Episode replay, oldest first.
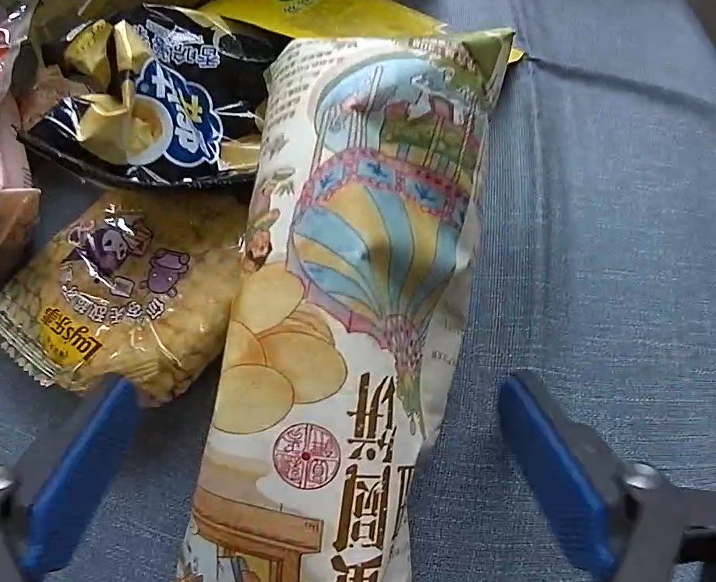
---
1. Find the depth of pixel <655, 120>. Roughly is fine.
17 cm
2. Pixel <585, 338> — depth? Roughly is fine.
14 cm
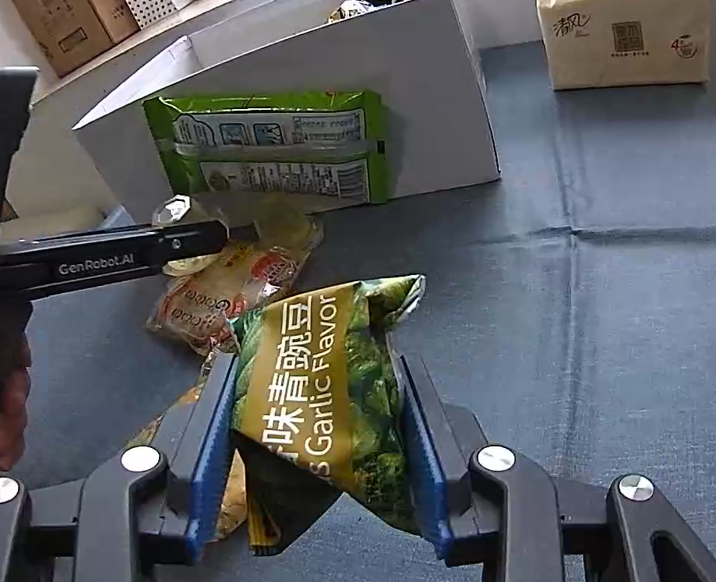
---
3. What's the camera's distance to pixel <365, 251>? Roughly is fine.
28 cm
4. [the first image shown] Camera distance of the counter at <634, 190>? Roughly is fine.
16 cm
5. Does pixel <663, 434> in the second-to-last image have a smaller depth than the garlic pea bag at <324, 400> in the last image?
no
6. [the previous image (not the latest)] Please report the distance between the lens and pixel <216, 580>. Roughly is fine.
7 cm
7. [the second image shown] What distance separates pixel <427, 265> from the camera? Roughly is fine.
25 cm
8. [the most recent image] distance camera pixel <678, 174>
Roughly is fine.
23 cm
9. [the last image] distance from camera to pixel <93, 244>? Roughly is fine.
17 cm
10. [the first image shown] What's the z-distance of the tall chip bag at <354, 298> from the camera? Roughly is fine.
8 cm
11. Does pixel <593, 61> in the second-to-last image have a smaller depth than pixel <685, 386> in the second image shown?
no
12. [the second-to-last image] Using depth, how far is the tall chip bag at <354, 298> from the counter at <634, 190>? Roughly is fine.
13 cm
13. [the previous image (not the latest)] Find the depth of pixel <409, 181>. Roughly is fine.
9 cm
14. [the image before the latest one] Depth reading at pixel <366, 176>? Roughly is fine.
9 cm
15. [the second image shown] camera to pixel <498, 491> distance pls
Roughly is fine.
7 cm
